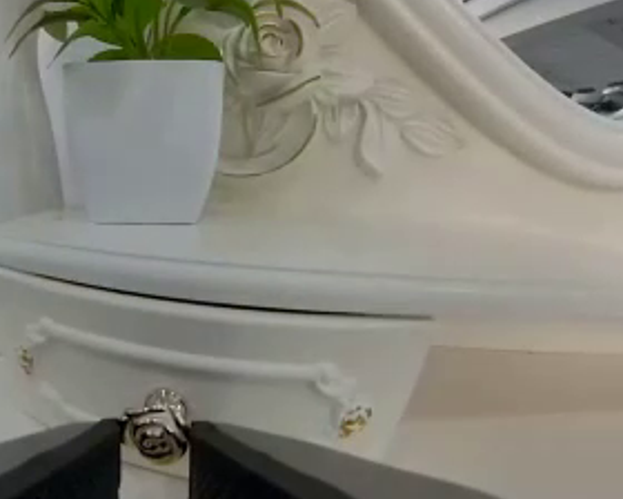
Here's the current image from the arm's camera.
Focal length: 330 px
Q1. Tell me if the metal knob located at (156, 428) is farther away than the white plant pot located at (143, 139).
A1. No

